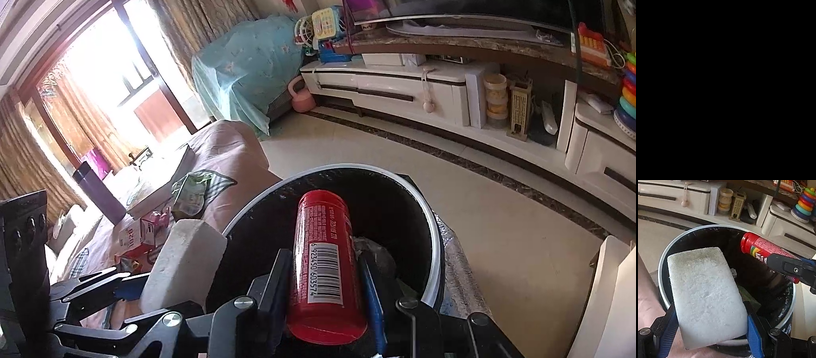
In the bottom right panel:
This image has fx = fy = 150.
The white foam block at (706, 294) is roughly 5 cm across.
In the depth comparison of the tube at (760, 248) and the white foam block at (706, 294), the closer one is the white foam block.
